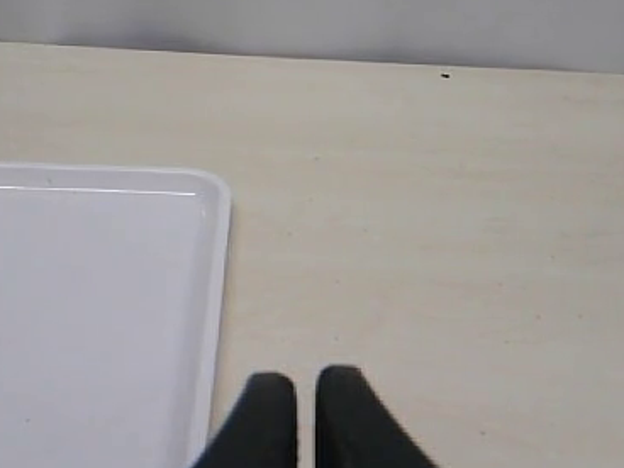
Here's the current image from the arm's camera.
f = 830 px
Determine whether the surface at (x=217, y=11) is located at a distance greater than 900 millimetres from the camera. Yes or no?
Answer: No.
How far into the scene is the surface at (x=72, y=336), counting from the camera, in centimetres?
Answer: About 40.6 centimetres.
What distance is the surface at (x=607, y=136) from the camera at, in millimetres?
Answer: I'd estimate 606 millimetres.
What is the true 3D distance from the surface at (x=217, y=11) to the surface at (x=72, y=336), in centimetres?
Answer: Roughly 36.5 centimetres in a straight line.
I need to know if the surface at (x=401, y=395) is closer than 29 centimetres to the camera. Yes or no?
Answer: No.
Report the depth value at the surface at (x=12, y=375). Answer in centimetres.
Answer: Its depth is about 38.2 centimetres.
